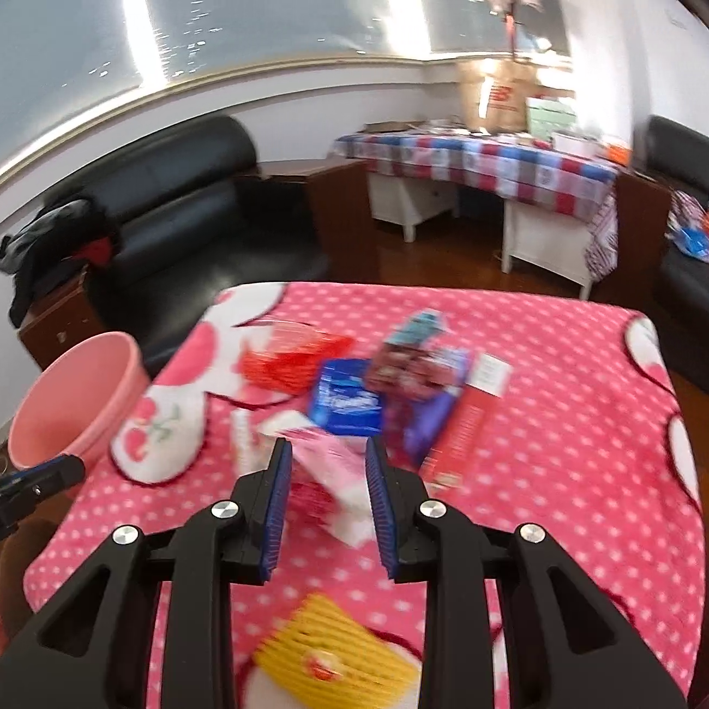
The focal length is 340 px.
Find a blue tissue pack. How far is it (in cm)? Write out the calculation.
Position in the image: (342, 407)
Edges: (311, 396), (380, 398)
Size in the image = √((380 - 311)² + (398 - 396)²) = 69 px
Actual size ≈ 5.0 cm
Depth = focal length · actual size / size in the image = 340 · 5.0 / 69 = 24.6 cm
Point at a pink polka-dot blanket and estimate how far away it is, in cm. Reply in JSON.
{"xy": [582, 451], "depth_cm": 18.6}
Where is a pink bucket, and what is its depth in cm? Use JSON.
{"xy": [79, 402], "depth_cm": 39.8}
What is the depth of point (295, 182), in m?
0.73
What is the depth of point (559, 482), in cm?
17.8
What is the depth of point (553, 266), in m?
1.01
